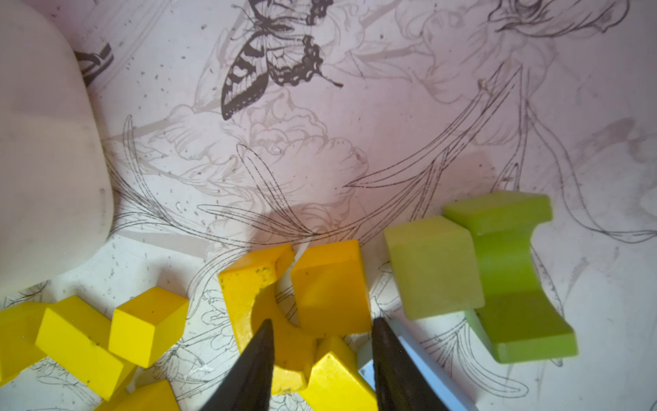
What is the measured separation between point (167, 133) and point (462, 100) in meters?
0.158

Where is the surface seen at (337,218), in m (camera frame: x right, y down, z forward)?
(0.008, 0.008, 0.124)

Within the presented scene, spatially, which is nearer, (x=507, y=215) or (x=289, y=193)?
(x=507, y=215)

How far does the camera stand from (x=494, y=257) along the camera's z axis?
0.100 meters

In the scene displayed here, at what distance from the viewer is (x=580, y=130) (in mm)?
103

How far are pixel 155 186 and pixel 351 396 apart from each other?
0.154m

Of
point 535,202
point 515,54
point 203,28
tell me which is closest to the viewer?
point 535,202

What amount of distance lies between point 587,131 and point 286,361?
168mm

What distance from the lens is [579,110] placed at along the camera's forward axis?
0.337 feet

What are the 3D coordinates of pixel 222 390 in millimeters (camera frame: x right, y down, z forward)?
(-27, 48, 63)

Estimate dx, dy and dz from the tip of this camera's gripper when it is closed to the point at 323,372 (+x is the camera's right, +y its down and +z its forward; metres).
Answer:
(0.000, 0.030, 0.021)

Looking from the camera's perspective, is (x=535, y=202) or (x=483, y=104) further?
(x=483, y=104)

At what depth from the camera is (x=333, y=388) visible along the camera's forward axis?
0.117 meters

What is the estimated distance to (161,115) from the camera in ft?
0.439

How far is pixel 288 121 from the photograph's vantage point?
0.123 meters

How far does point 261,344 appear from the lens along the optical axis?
0.079 meters

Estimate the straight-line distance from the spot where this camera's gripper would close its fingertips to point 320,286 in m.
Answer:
0.018

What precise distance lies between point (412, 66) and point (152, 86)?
143mm

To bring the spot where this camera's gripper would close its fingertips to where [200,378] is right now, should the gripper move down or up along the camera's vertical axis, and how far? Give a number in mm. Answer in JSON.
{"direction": "down", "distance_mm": 55}

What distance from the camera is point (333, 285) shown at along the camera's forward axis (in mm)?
95

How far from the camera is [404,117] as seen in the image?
0.374ft

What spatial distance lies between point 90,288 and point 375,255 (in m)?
0.188

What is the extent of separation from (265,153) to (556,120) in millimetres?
140

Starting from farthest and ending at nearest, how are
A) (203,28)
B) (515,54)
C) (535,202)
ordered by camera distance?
(203,28)
(515,54)
(535,202)

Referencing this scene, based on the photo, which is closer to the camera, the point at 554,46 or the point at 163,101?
the point at 554,46

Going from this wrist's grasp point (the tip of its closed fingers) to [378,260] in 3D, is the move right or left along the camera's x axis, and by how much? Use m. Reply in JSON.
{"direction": "right", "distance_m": 0.029}

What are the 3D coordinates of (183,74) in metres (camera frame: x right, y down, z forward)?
(-0.078, -0.066, 0.129)
